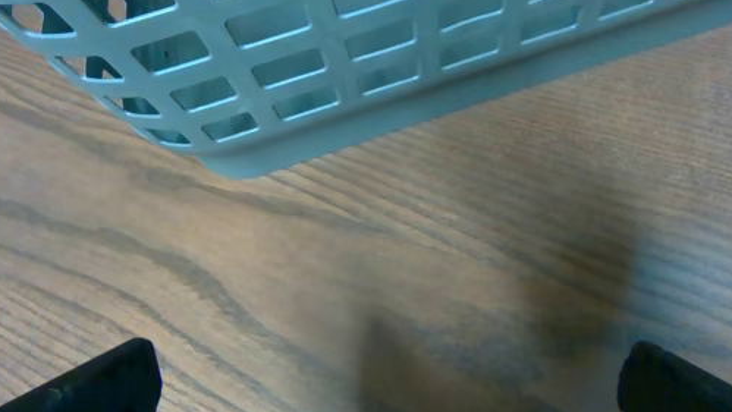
[request] Say the depth of the point at (27, 182). Measure in millimetres. No need to be exact. Say it as you would aloud.
[reply] two hundred eighty millimetres
[request] Guess how far the point at (401, 206) is from the lens. Measure in millimetres. No need to be exact. Say it as you would aloud.
[reply] two hundred twenty-five millimetres
[request] Report the depth value at the point at (676, 317). Measure in millimetres. No need to be exact. Say it as you would aloud.
[reply] one hundred seventy-seven millimetres
[request] What depth would a depth sensor at the camera report for the point at (285, 330)? Measure in millimetres. No need to be exact. Say it as you would aloud.
[reply] two hundred seven millimetres
